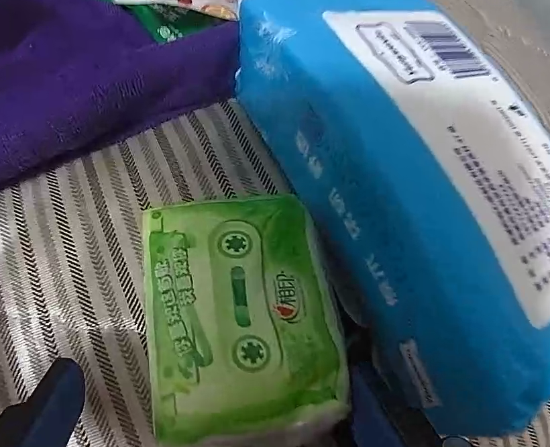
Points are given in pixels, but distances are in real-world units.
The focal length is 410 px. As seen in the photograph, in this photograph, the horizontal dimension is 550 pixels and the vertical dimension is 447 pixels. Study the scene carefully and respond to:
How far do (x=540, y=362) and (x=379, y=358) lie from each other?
0.062m

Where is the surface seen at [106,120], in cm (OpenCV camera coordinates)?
(-6.2, -3.9, 14.1)

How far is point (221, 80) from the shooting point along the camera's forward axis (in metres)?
0.162

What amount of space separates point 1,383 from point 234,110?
14.4 cm

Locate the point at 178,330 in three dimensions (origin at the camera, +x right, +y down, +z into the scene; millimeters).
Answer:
(-25, 28, 103)

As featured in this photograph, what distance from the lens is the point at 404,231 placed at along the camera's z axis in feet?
0.332

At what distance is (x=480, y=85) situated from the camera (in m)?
0.126

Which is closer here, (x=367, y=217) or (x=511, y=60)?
(x=367, y=217)

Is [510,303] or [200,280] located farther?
[200,280]

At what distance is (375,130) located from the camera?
4.22 inches

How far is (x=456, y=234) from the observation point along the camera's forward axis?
9.6 cm

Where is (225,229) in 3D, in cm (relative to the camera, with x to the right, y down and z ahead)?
(-1.4, 0.2, 12.0)

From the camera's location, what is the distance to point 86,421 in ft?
0.360

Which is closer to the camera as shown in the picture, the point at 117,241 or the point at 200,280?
the point at 200,280

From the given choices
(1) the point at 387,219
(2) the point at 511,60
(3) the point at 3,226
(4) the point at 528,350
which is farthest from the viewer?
(2) the point at 511,60

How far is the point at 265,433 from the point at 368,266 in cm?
5.8

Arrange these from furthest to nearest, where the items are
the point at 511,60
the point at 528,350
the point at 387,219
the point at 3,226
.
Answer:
the point at 511,60
the point at 3,226
the point at 387,219
the point at 528,350

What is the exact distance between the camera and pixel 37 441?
7.0 cm

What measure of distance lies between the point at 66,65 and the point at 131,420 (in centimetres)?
15.2

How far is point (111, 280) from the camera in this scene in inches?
5.24

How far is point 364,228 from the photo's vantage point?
0.119 m

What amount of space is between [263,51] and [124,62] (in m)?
0.049

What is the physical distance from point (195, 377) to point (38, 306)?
0.223 feet
